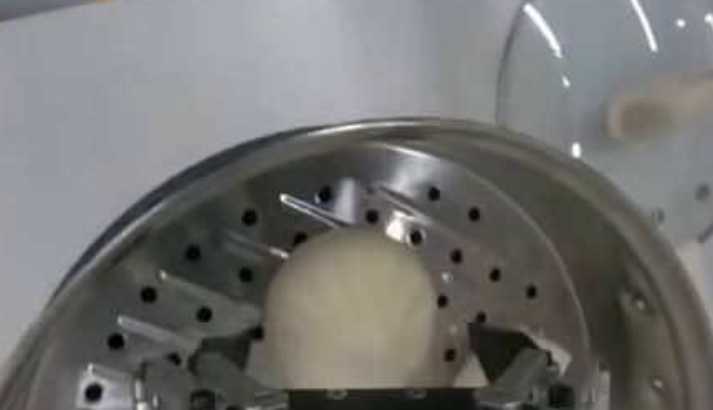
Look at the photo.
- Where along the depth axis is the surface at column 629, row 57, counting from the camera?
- 19.0 inches
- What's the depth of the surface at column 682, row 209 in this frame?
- 20.2 inches
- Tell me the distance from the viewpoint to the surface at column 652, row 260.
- 8.8 inches
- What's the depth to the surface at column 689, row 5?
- 19.7 inches
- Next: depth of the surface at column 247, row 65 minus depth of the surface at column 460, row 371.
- 3.8 inches
